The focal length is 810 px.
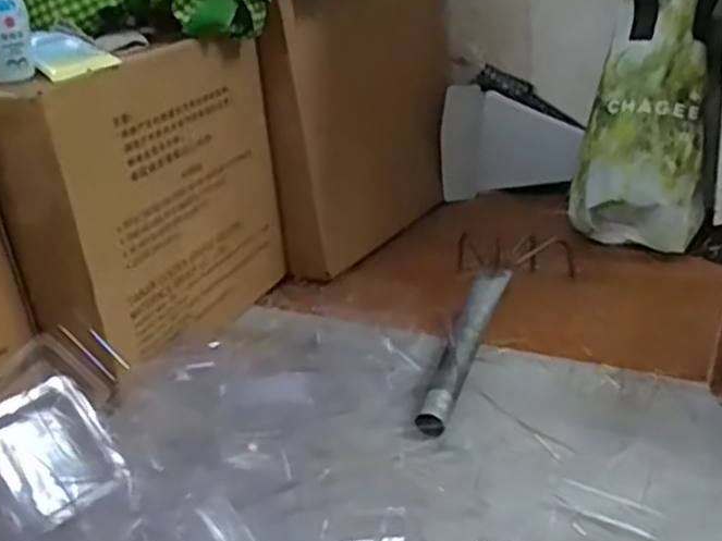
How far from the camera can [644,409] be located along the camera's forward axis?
613 millimetres

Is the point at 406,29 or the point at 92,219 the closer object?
the point at 92,219

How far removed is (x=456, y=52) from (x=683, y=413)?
633 mm

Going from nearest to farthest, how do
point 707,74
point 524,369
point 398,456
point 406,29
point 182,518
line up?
1. point 182,518
2. point 398,456
3. point 524,369
4. point 707,74
5. point 406,29

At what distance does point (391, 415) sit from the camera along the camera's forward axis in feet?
2.063

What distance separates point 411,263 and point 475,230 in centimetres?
8.0

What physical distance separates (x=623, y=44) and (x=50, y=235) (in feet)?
1.991

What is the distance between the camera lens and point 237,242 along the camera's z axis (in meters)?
0.800

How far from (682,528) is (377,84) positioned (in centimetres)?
59.9

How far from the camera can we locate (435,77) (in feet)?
3.351

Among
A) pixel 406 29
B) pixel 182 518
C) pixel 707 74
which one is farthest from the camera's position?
pixel 406 29

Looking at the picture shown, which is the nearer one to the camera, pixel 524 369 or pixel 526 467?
pixel 526 467

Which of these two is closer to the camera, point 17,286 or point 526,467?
point 526,467

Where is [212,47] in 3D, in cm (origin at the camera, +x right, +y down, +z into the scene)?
(-13.3, -20.1, 72.7)

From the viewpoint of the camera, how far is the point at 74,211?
1.956 ft

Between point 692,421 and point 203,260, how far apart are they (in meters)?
0.435

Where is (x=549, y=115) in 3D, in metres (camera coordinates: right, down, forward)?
(0.240, -0.198, 1.036)

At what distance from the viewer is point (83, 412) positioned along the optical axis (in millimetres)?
576

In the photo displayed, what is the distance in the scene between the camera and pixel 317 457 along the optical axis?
585 millimetres

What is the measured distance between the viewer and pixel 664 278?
2.733 feet

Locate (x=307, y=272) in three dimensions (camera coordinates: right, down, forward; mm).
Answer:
(-58, 2, 887)

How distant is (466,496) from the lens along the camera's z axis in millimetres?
545

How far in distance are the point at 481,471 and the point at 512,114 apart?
58.4cm
